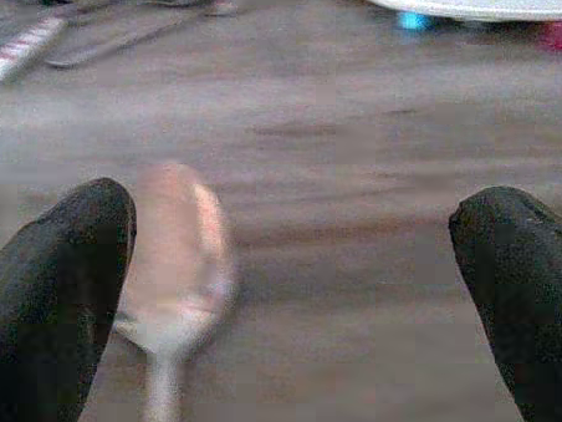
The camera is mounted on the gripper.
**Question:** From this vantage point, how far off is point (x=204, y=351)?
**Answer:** ~147mm.

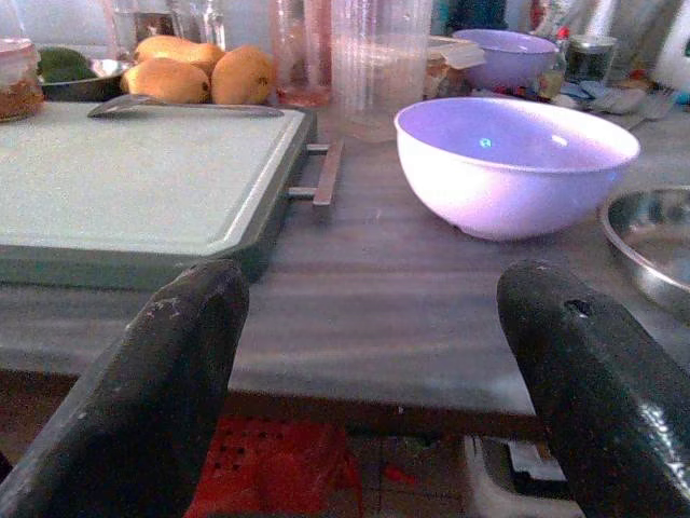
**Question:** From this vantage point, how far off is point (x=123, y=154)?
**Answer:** ~330mm.

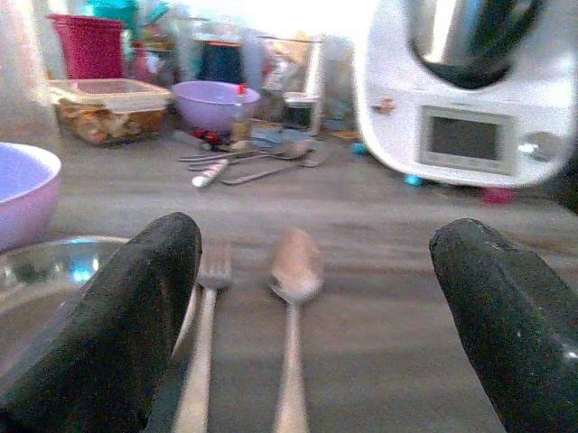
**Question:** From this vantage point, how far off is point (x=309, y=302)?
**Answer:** ~250mm.

